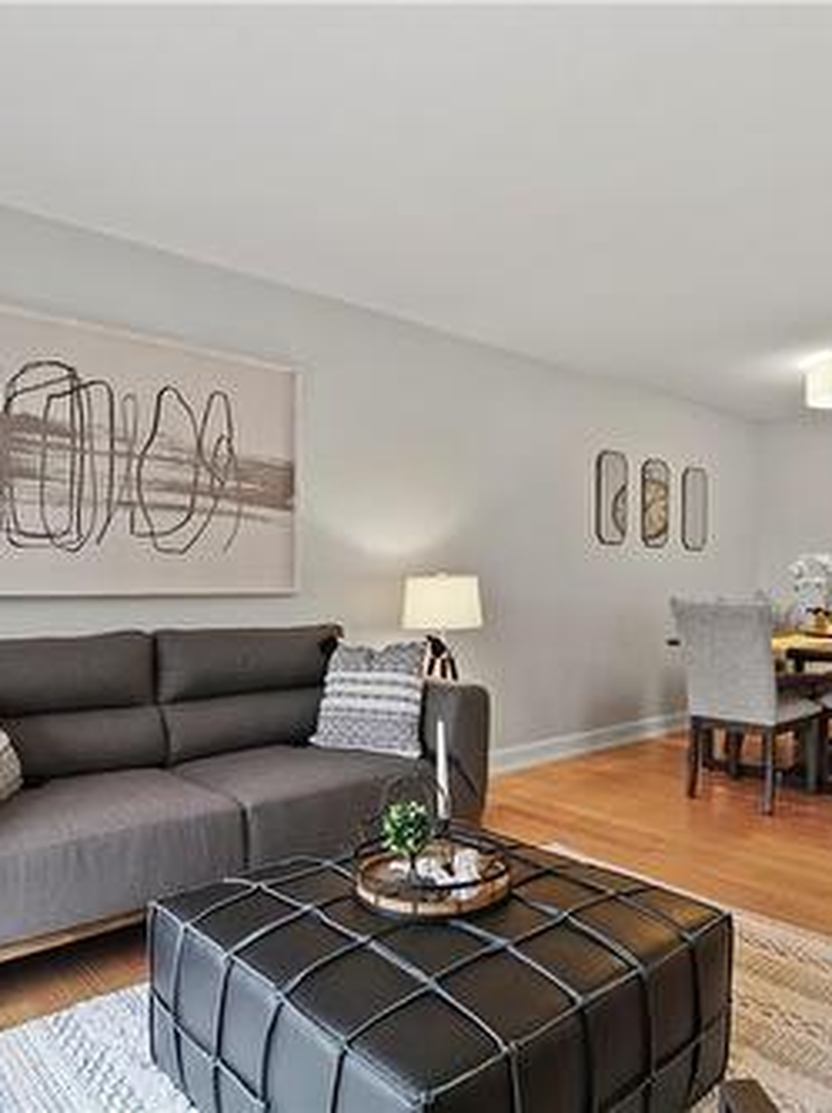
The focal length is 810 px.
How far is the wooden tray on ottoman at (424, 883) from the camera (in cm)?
167.6
